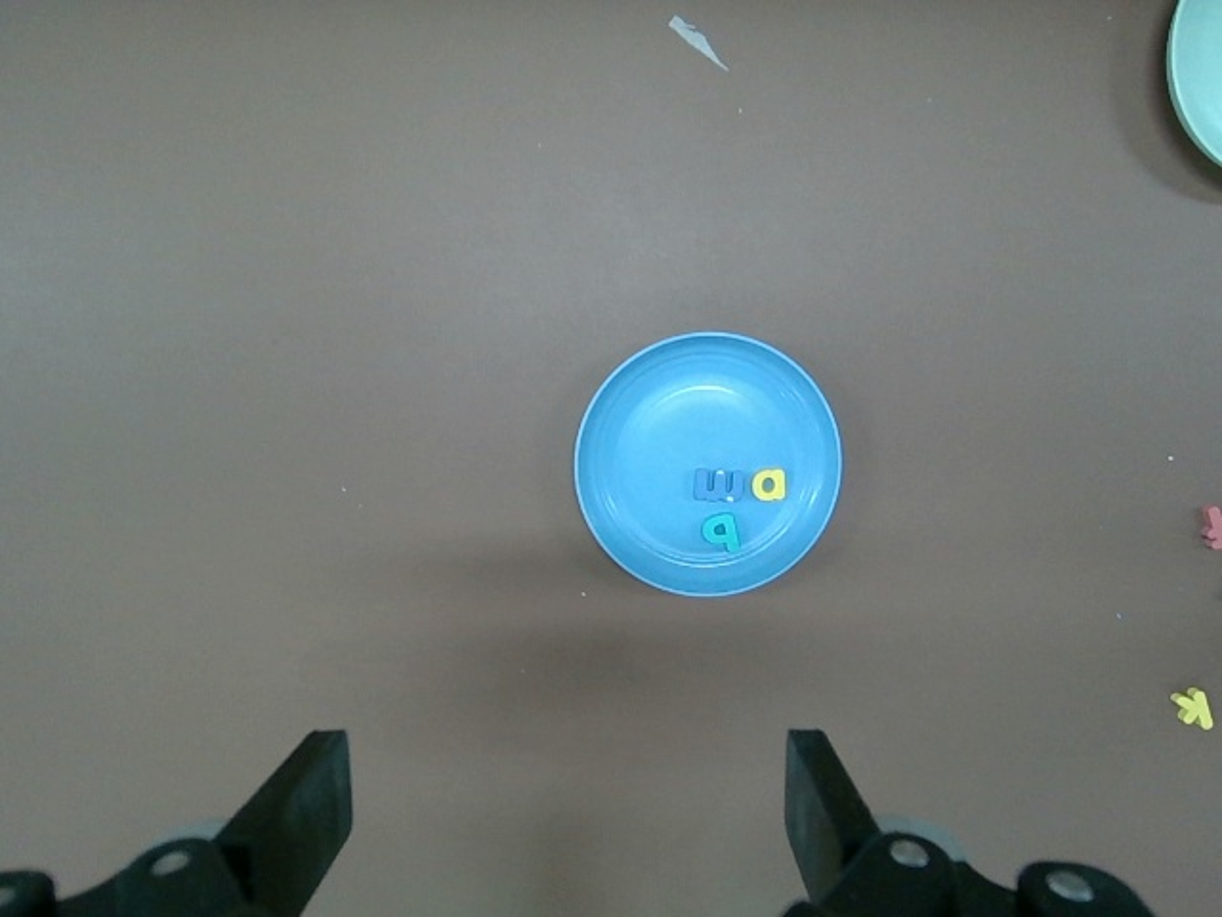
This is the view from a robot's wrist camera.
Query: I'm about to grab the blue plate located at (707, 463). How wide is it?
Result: 197 millimeters
